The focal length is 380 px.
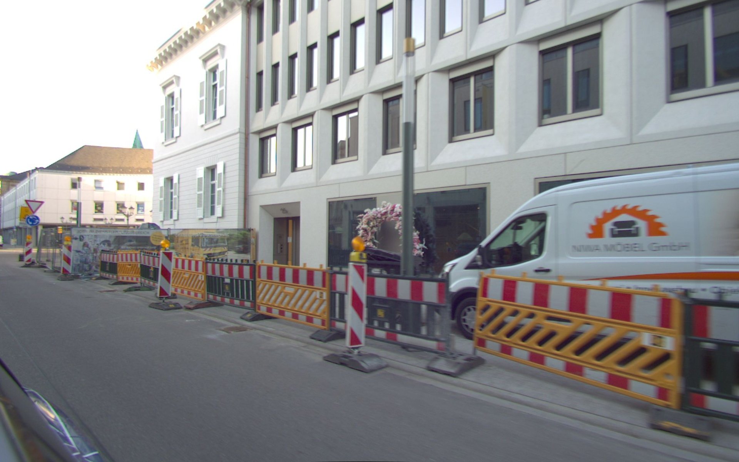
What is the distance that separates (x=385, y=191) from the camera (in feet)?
42.2

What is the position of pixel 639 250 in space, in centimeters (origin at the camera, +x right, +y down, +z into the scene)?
(337, 25, 470)

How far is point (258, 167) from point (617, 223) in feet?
53.5

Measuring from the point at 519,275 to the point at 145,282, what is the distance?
10.8 meters

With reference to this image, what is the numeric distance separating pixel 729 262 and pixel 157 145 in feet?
93.7

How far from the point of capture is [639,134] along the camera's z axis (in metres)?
8.18

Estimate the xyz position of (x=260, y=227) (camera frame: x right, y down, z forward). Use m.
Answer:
(-4.86, -0.12, 18.07)

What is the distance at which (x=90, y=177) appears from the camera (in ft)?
205

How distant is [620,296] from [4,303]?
1230 cm

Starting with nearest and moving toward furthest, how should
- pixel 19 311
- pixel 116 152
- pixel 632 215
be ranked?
pixel 632 215, pixel 19 311, pixel 116 152

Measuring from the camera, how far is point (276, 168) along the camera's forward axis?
65.2ft

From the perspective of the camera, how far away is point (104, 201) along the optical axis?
63029mm

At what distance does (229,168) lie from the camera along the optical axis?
1905 centimetres

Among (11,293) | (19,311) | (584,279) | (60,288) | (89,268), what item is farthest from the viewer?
(89,268)

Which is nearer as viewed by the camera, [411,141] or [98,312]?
[411,141]

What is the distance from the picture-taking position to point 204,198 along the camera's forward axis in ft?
68.6

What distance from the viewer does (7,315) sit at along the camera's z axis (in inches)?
296

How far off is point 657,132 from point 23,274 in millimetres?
22498

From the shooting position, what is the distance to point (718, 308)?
306 cm

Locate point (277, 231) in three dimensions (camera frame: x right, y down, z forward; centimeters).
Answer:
(-414, 10, 1839)

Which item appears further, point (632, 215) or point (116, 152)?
point (116, 152)

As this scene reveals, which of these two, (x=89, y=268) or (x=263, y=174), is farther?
(x=263, y=174)

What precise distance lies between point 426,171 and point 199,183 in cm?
1446
